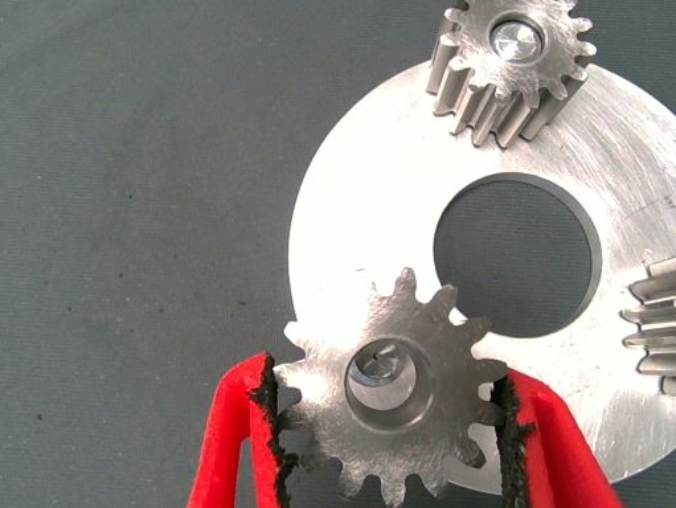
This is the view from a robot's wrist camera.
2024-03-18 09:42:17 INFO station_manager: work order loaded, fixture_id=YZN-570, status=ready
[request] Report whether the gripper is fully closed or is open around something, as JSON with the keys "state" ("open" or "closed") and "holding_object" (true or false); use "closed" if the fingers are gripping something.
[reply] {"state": "closed", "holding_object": true}
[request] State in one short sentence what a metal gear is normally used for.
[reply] It is normally used to pass rotation and torque from one part of a machine to another.
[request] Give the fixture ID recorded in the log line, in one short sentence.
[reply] The fixture ID is YZN-570.
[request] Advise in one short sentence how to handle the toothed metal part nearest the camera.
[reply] Keep a firm, even grip on opposite sides of it and keep it level while lining its hole up with the peg below.
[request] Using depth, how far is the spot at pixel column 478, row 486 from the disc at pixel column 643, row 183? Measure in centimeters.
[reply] approx 10.4cm
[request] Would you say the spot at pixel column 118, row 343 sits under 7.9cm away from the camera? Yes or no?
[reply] no
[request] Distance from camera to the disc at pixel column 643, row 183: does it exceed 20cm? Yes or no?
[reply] no
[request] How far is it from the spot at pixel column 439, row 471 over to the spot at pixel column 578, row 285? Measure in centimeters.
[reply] Best guess: 9.8cm.
